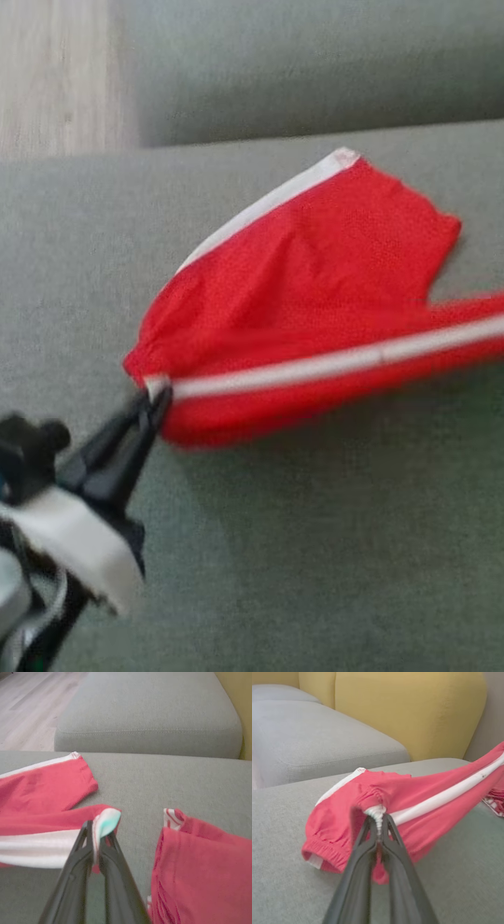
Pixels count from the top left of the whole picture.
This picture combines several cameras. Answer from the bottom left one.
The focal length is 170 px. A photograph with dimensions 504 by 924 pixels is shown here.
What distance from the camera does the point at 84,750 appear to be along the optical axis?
53.4cm

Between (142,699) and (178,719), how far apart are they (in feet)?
0.44

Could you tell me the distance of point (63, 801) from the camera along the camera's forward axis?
0.27m

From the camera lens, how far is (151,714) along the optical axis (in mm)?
520

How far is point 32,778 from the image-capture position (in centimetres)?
30.0

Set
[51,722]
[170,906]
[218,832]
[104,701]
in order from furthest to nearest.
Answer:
[51,722]
[104,701]
[218,832]
[170,906]

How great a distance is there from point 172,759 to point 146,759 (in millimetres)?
49

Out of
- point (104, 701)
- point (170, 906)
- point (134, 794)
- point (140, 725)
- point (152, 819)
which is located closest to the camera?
point (170, 906)

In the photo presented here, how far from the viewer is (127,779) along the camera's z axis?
0.32 m

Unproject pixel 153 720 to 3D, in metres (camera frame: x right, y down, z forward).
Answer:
(0.074, -0.213, 0.512)

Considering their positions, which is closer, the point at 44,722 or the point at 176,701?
the point at 176,701

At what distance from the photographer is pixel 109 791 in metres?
0.29

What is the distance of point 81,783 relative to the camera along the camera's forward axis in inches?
11.54

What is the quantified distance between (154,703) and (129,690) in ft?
0.40

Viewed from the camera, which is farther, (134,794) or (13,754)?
(13,754)

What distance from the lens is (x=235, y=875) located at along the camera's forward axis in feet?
0.57

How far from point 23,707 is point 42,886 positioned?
1.84 metres

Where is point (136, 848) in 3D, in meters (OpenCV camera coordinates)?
(0.014, 0.067, 0.226)

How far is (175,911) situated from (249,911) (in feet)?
0.21

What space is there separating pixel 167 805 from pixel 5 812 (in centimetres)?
26.0

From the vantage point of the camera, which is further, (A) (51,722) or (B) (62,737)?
(A) (51,722)

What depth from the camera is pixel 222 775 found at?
1.093ft

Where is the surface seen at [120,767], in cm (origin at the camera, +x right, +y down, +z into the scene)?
(-1.2, -6.0, 34.7)
